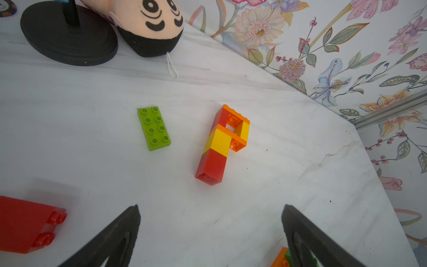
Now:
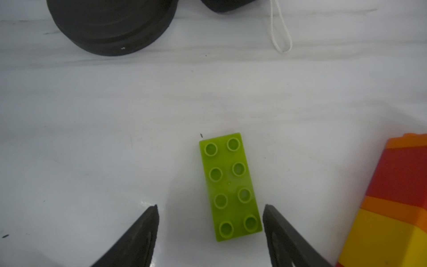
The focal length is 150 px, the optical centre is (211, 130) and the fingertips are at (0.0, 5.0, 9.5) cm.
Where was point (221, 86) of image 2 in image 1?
[146, 88]
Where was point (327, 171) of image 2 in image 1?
[196, 123]
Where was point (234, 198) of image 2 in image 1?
[157, 129]
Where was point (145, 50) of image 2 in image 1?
[99, 66]
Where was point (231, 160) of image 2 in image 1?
[154, 115]
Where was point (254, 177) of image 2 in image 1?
[165, 123]
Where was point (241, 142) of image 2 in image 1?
[158, 109]
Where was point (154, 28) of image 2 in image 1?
[105, 56]
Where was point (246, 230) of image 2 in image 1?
[163, 140]
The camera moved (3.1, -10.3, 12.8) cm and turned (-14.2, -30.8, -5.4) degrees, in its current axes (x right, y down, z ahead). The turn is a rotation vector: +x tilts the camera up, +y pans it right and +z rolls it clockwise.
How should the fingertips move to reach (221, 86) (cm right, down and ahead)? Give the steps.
Match in image 1: (146, 88)
Lens distortion: small, but non-square pixels can throw off triangulation
Depth by eye ≈ 12.7 cm
Right of the camera ≈ 0.8 cm
Down from the camera ≈ -3.4 cm
From the fingertips = (right, down, depth) - fingertips = (0.8, -3.4, 12.7) - (0.0, 5.0, 9.5) = (0.8, -8.4, 3.2) cm
Between the fingers? no
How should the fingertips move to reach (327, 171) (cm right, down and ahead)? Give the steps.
Match in image 1: (196, 123)
Lens distortion: small
Corrected for the turn = (196, 123) rotated by (14.2, 30.8, 5.4) degrees = (286, 83)
Shift in y = 83 - 171 = -88 px
Pixels from centre = 83 - 130 = -47 px
Depth = (focal length * move down - pixels from centre * move ahead) / shift = (150 * (-10.3) - (-47) * 12.8) / (-88) = (-1545 - (-601.6)) / (-88) = -943.4 / (-88) = 10.7 cm
Right of the camera = (x - centre x) * depth / focal length = (327 - 211) * 10.7 / 150 = 8.3 cm
Down from the camera = (y - centre y) * depth / focal length = (171 - 130) * 10.7 / 150 = 2.9 cm
From the fingertips = (right, down, depth) - fingertips = (8.3, 2.9, 10.7) - (0.0, 5.0, 9.5) = (8.3, -2.1, 1.2) cm
Between the fingers? no
